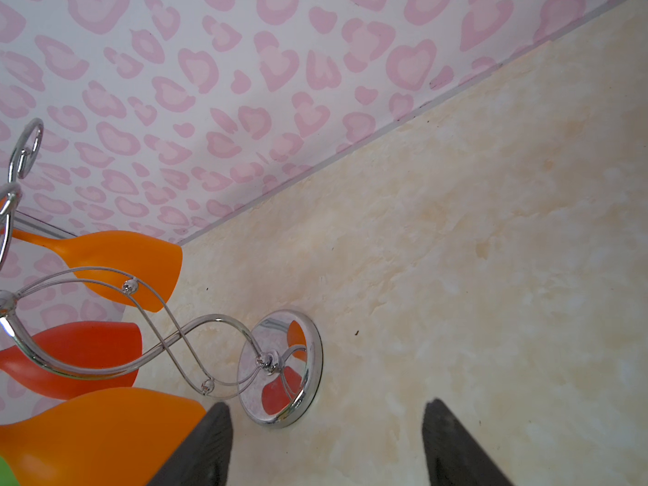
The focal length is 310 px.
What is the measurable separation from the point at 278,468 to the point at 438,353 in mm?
241

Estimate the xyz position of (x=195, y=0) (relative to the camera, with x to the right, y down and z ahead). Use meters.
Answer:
(-0.168, -0.296, 0.401)

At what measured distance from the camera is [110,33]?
1.417ft

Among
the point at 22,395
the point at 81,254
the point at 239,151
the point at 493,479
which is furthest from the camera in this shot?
the point at 22,395

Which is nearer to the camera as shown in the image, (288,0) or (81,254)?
(81,254)

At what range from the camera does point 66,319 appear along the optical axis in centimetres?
77.8

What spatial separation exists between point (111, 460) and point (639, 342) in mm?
391

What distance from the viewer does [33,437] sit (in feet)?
0.58

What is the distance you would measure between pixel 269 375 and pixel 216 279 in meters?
0.27

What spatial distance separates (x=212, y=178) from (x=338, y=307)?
1.316 feet

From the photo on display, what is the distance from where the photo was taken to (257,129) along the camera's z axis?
55.6 cm

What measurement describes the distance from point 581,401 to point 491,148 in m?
0.27

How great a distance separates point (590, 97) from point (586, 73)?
36 millimetres

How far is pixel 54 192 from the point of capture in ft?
2.24

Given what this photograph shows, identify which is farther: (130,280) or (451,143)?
(451,143)

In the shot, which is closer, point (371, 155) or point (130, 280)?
point (130, 280)

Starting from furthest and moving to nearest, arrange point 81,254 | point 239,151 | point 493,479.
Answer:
point 239,151
point 81,254
point 493,479

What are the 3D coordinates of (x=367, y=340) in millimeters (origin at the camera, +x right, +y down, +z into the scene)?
(54, 114, 383)

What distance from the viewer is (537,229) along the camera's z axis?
0.32 metres

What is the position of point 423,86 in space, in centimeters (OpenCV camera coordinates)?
(15.8, -23.4, 49.1)

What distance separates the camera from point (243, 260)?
0.60 meters

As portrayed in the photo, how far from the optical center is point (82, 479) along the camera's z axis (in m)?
0.18

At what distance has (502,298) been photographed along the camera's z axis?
1.037 ft
